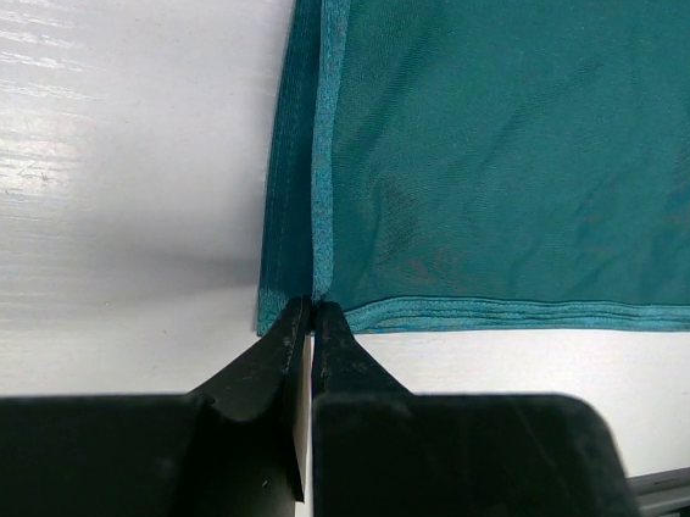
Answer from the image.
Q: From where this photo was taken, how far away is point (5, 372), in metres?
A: 0.146 metres
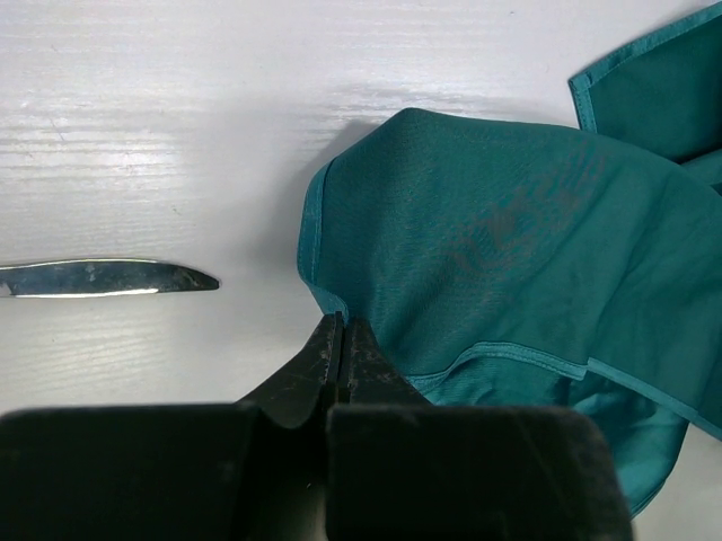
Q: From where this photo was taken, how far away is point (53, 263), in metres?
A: 0.183 metres
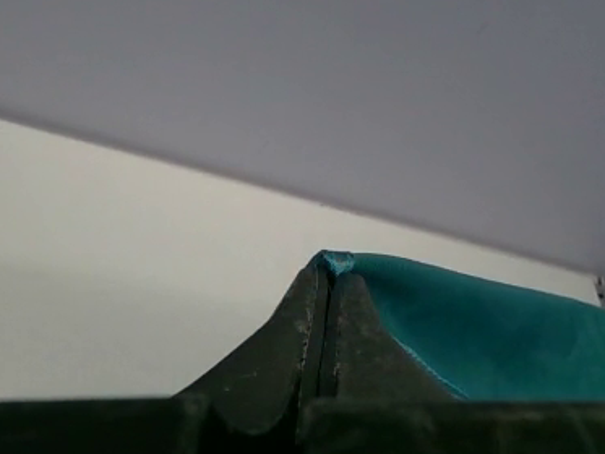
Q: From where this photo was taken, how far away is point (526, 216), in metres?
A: 0.908 metres
